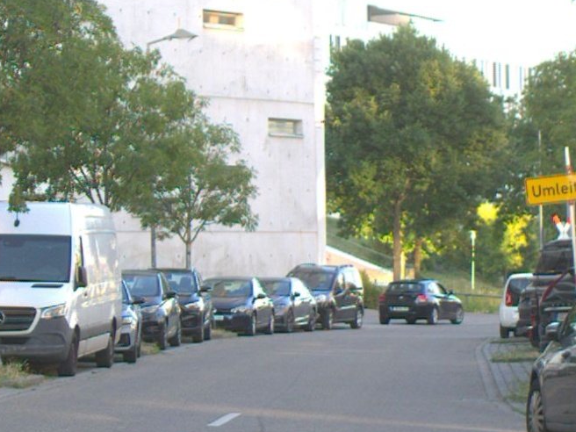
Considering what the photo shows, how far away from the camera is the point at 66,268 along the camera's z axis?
44940mm

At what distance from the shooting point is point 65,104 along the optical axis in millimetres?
38834

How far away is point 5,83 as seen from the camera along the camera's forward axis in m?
39.0

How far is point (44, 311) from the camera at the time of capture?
140 feet

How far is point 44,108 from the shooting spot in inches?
1533

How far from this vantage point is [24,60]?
133 feet

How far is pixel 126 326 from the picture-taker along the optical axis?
45.8 m

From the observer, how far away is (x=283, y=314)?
74.0m
